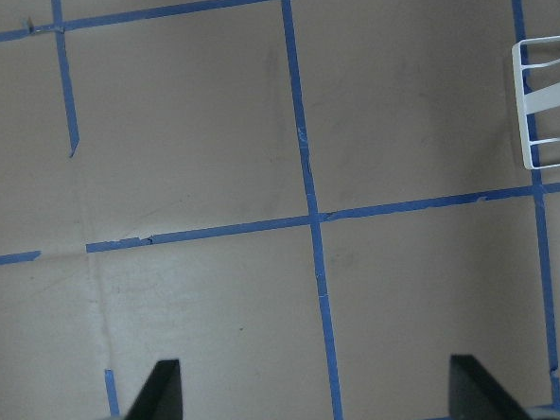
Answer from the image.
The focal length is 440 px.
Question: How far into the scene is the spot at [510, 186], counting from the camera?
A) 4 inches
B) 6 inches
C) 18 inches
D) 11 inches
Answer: C

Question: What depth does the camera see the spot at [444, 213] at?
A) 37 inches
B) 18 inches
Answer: B

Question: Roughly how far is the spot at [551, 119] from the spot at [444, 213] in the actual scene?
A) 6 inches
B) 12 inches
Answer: A

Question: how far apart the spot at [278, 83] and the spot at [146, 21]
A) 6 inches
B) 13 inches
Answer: A

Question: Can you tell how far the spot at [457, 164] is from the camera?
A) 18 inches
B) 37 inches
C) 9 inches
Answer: A

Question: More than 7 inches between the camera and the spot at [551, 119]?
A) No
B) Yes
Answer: B

